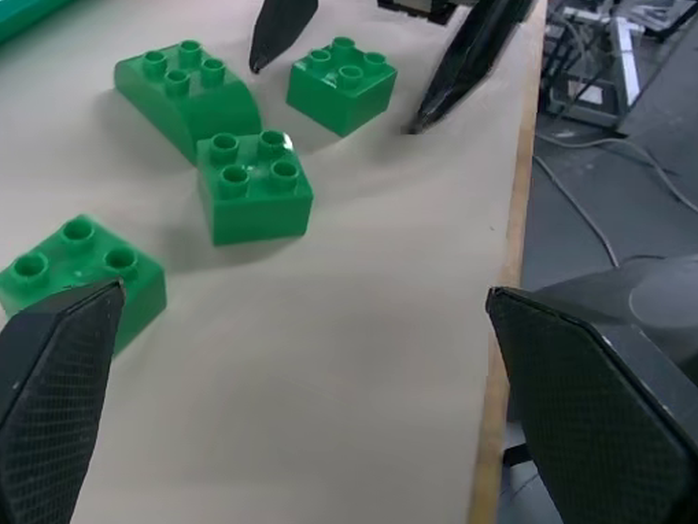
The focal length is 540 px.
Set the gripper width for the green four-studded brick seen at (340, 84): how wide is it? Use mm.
42 millimeters
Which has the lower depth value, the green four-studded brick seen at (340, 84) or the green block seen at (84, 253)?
the green block
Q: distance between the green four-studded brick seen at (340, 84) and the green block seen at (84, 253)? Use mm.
122 millimeters
